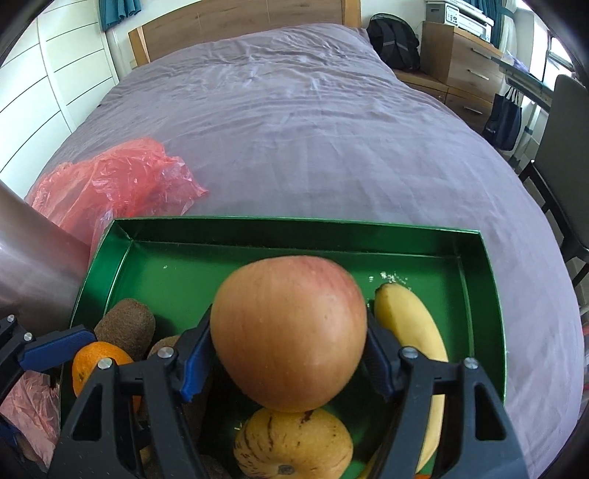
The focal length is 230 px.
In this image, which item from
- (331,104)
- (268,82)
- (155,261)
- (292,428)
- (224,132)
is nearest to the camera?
(292,428)

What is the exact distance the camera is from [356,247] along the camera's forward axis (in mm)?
149

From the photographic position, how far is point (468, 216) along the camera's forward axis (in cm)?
15.5

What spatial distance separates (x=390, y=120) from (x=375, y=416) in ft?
1.129

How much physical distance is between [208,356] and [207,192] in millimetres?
151

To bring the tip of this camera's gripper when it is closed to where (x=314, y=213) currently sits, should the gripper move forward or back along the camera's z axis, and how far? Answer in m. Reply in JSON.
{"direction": "forward", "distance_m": 0.039}

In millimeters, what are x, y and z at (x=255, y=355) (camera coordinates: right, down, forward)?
(-10, 35, 67)

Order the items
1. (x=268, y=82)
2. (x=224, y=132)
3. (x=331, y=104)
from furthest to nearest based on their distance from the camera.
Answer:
(x=268, y=82) → (x=331, y=104) → (x=224, y=132)

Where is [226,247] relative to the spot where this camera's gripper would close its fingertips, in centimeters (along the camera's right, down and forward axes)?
(-4.6, -3.6, 3.6)

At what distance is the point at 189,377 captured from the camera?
0.215 feet

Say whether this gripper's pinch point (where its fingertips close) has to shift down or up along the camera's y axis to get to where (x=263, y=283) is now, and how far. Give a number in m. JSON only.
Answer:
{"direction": "up", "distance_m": 0.024}

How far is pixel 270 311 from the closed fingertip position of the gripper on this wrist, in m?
0.062

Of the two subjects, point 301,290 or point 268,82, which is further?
point 268,82

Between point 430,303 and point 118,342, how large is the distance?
0.652ft

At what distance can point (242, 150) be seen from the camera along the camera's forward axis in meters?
0.229

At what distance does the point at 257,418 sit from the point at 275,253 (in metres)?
0.107

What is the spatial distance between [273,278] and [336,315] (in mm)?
25

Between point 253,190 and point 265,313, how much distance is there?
140mm

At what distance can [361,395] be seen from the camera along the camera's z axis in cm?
10.0

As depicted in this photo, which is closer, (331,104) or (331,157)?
(331,157)

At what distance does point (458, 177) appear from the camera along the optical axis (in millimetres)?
186

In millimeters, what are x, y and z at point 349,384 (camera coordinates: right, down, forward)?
(34, 75, 105)

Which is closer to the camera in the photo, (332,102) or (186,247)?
(186,247)

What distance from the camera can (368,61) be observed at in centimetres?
65.0

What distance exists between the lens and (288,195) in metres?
0.181

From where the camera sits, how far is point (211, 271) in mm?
156

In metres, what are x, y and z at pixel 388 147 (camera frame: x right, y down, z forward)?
(0.113, -0.111, 0.217)
